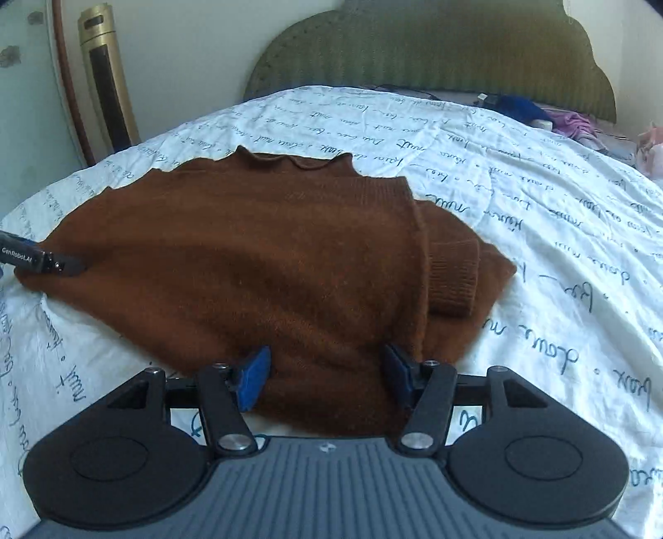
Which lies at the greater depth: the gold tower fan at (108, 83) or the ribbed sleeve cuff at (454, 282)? the gold tower fan
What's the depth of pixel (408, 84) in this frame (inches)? about 40.1 inches
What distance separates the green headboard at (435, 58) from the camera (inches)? about 37.3 inches
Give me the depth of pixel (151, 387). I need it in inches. about 2.9 inches
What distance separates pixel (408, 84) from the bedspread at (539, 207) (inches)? about 39.7 inches
